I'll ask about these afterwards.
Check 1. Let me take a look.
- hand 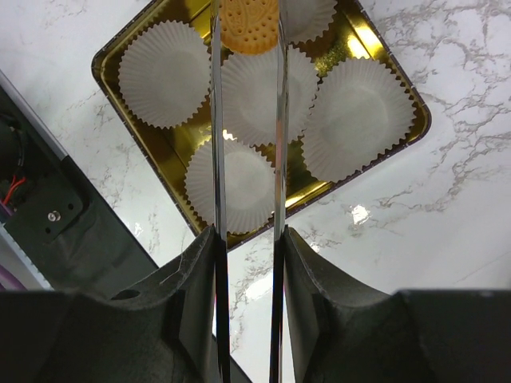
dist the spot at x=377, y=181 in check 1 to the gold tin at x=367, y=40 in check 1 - 10.1 centimetres
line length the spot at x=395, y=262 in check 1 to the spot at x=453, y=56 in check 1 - 15.7 centimetres
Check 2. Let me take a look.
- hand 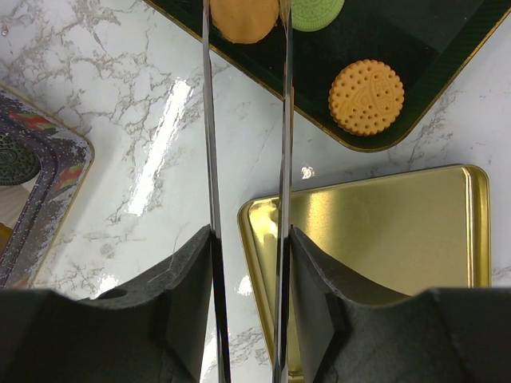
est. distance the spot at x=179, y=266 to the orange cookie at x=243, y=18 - 16.1 centimetres
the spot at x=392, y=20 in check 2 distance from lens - 20.1 centimetres
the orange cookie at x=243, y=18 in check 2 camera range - 19.0 centimetres
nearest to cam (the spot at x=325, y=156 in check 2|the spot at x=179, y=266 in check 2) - the spot at x=179, y=266 in check 2
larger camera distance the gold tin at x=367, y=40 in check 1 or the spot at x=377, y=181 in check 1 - the spot at x=377, y=181 in check 1
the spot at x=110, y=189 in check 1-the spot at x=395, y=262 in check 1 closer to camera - the spot at x=395, y=262 in check 1
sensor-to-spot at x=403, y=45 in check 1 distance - 22.1 centimetres
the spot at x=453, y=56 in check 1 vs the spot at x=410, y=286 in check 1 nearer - the spot at x=453, y=56 in check 1
